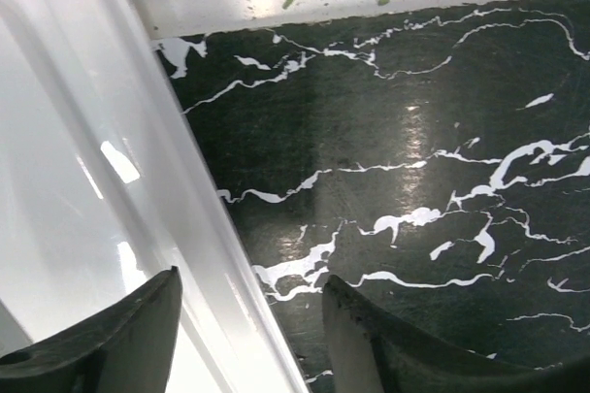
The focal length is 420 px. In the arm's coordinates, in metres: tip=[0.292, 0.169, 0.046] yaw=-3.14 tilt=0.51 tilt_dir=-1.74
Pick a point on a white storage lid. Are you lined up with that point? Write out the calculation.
White storage lid: pixel (15, 107)
Going straight down, the gripper lands at: (243, 255)
Offset right in the image ≈ -0.074 m
Offset up in the image ≈ 0.059 m
Image right, in the arm's axes = (cos(yaw), sin(yaw)) = (cos(-3.14), sin(-3.14)) = (-1.000, -0.002)
Image up, in the arm's axes = (-sin(yaw), cos(yaw)) = (0.002, -1.000)
Move = offset right × image right + offset up × image up = -0.074 × (-1.000, -0.002) + 0.059 × (0.002, -1.000) = (0.074, -0.059) m
Goal = tip + move = (0.292, 0.169) + (0.074, -0.059) = (0.366, 0.110) m
Distance to move = √(0.074² + (-0.059)²) = 0.095 m
Lined up (within 0.02 m)? 0.095 ≥ 0.02, so no
